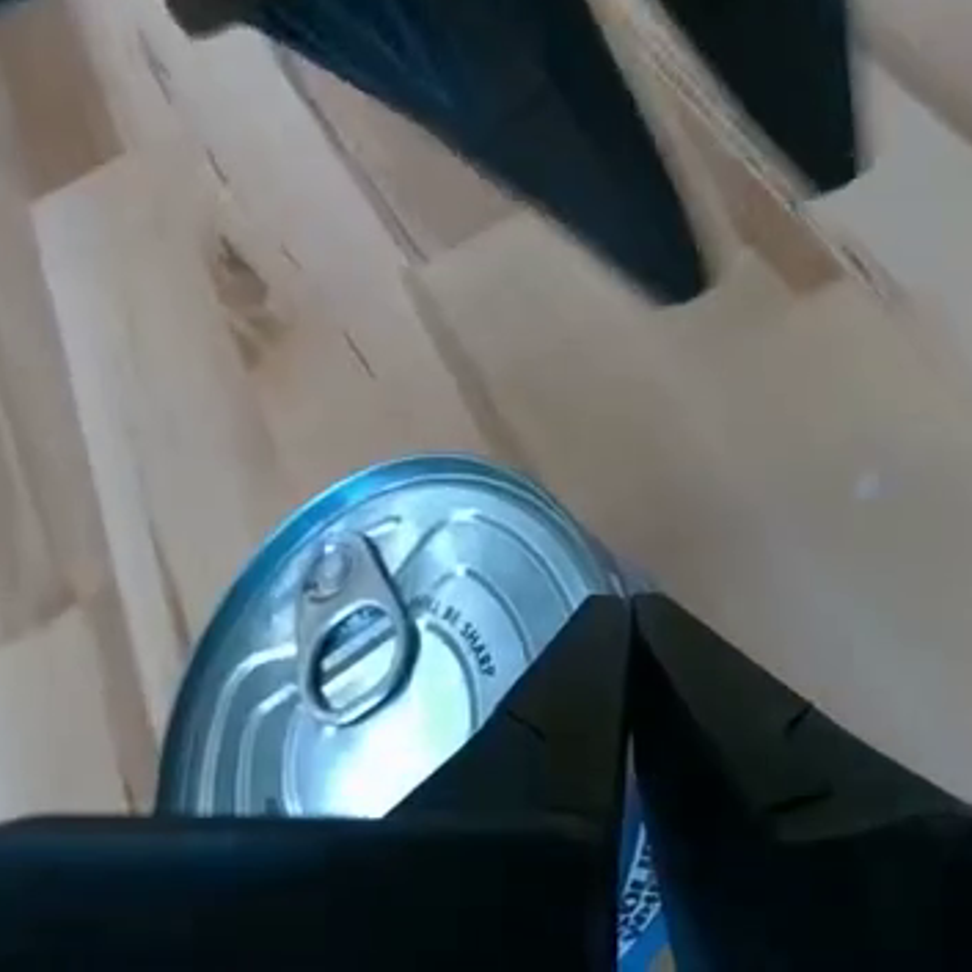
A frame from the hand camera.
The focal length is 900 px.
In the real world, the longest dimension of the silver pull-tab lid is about 2.9cm.
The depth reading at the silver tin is 14.0cm.
